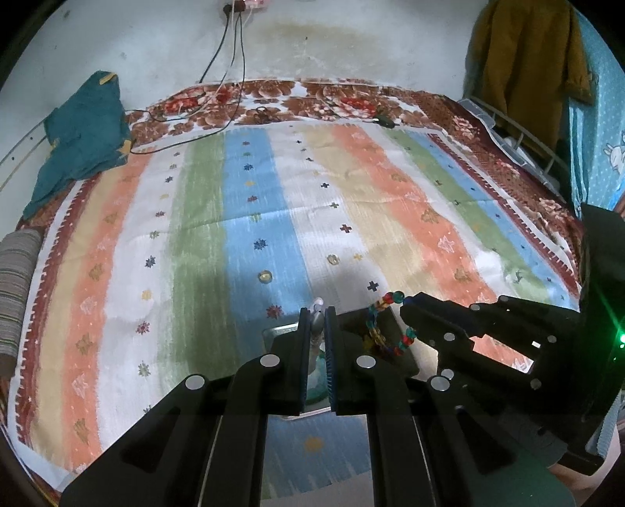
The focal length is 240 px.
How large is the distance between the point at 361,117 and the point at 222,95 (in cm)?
53.6

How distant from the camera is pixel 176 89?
0.664m

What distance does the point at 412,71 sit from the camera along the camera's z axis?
0.830 m

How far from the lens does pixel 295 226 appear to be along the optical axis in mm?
392

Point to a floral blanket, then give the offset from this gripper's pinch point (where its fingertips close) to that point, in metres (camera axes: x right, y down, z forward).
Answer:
[313,98], offset (-0.013, -0.630, 0.624)

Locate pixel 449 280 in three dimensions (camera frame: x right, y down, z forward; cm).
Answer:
(22.3, 3.9, 35.8)

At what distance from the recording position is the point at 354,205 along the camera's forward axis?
0.433m

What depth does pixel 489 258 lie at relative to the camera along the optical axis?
0.392 meters

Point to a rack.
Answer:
(524, 148)

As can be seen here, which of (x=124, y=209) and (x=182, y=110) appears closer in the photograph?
(x=124, y=209)

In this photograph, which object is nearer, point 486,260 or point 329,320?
point 329,320

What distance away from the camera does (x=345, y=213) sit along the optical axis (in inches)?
16.49

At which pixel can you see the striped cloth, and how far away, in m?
[274, 203], 0.423 m

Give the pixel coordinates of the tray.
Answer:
[277,332]

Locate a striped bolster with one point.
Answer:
[16,289]

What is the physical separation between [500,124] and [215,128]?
50.25 inches

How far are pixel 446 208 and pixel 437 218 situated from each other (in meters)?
0.071

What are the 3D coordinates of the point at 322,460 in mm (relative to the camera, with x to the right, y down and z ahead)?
(6, 202, 175)

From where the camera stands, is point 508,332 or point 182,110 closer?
point 508,332

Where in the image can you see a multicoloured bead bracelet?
(385,324)

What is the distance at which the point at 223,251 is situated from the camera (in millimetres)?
349

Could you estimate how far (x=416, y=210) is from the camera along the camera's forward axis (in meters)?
0.451

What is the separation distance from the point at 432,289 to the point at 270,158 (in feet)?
1.433
